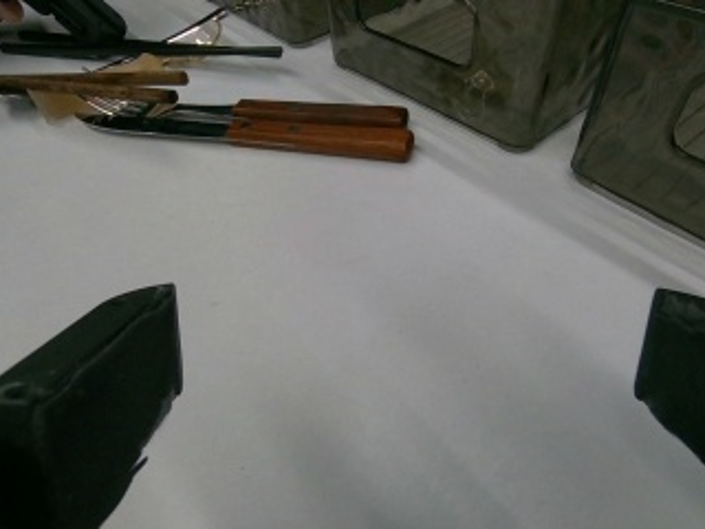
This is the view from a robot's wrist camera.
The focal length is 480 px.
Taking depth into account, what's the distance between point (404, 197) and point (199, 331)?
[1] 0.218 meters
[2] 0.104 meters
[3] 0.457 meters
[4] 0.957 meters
2
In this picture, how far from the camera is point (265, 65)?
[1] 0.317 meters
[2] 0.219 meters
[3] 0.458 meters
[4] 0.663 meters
1
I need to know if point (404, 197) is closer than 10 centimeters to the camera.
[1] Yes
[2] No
2
